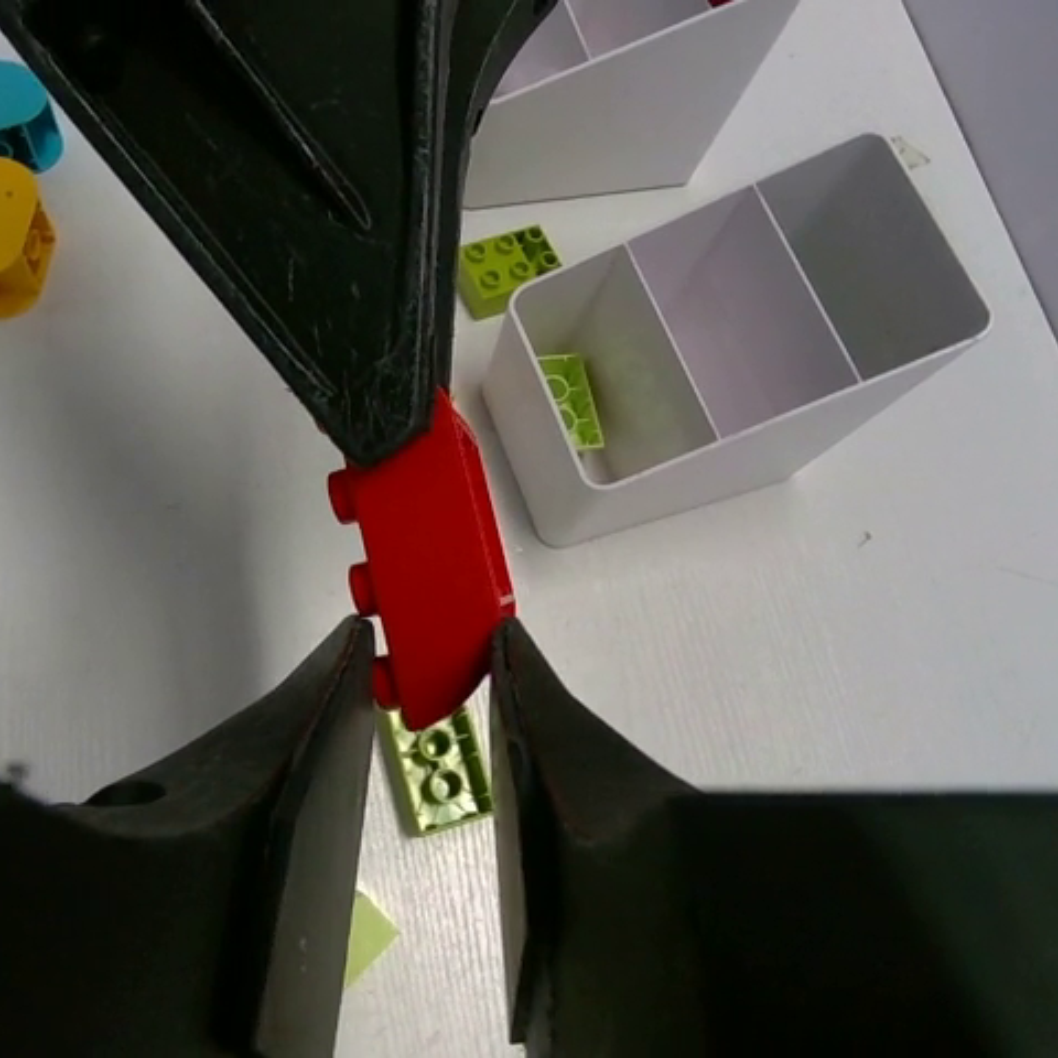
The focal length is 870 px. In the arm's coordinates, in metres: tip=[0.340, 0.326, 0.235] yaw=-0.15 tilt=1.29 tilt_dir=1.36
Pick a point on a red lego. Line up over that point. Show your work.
Red lego: at (437, 585)
Going straight down, the gripper lands at: (433, 638)
Error right in the picture: about -0.003 m
Error up in the picture: about 0.004 m
Picture right, in the arm's axes = (cos(yaw), sin(yaw)) = (cos(-0.15), sin(-0.15)) = (0.989, -0.149)
Picture up, in the arm's axes = (-sin(yaw), cos(yaw)) = (0.149, 0.989)
Move = error right * picture right + error up * picture up = -0.003 * (0.989, -0.149) + 0.004 * (0.149, 0.989) = (-0.002, 0.004) m
Target = tip + move = (0.340, 0.326) + (-0.002, 0.004) = (0.338, 0.330) m
Length of the move = sqrt((-0.002)^2 + 0.004^2) = 0.004 m
Lined up before moving (within 0.02 m)? 0.004 < 0.02, so yes
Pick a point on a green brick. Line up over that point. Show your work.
Green brick: at (565, 373)
Going straight down, the gripper lands at: (433, 638)
Error right in the picture: about 0.090 m
Error up in the picture: about 0.189 m
Picture right, in the arm's axes = (cos(yaw), sin(yaw)) = (cos(-0.15), sin(-0.15)) = (0.989, -0.149)
Picture up, in the arm's axes = (-sin(yaw), cos(yaw)) = (0.149, 0.989)
Move = error right * picture right + error up * picture up = 0.090 * (0.989, -0.149) + 0.189 * (0.149, 0.989) = (0.117, 0.174) m
Target = tip + move = (0.340, 0.326) + (0.117, 0.174) = (0.457, 0.500) m
Length of the move = sqrt(0.117^2 + 0.174^2) = 0.210 m
Lined up before moving (within 0.02 m)? 0.210 >= 0.02, so no
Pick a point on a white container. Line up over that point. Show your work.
White container: at (750, 329)
Going straight down, the gripper lands at: (433, 638)
Error right in the picture: about 0.152 m
Error up in the picture: about 0.181 m
Picture right, in the arm's axes = (cos(yaw), sin(yaw)) = (cos(-0.15), sin(-0.15)) = (0.989, -0.149)
Picture up, in the arm's axes = (-sin(yaw), cos(yaw)) = (0.149, 0.989)
Move = error right * picture right + error up * picture up = 0.152 * (0.989, -0.149) + 0.181 * (0.149, 0.989) = (0.177, 0.156) m
Target = tip + move = (0.340, 0.326) + (0.177, 0.156) = (0.517, 0.482) m
Length of the move = sqrt(0.177^2 + 0.156^2) = 0.236 m
Lined up before moving (within 0.02 m)? 0.236 >= 0.02, so no
